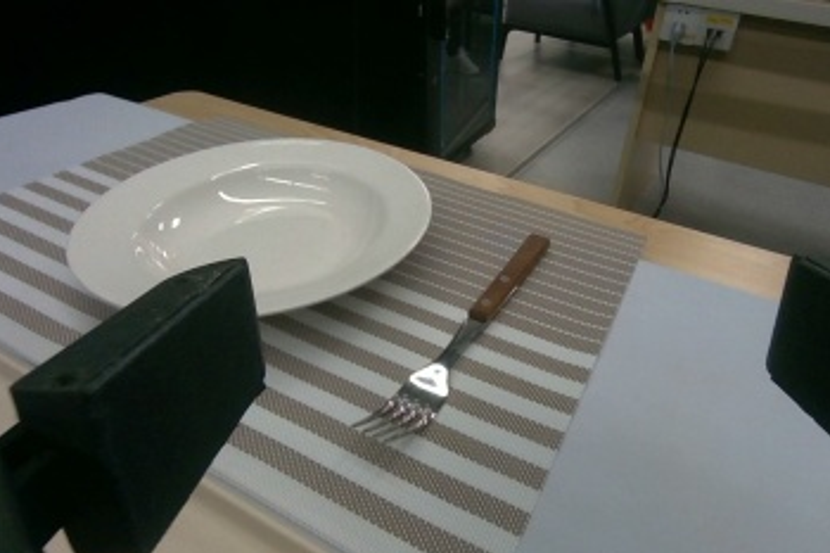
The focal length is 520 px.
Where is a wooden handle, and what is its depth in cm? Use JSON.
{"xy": [515, 271], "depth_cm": 33.4}
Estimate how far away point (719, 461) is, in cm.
24.2
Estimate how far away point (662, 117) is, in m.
1.41
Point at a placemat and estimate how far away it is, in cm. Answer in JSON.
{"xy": [420, 504], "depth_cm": 21.8}
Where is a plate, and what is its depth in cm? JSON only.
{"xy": [309, 207], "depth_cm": 38.3}
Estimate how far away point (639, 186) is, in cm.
186.0
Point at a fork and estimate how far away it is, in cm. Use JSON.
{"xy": [404, 416], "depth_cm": 25.2}
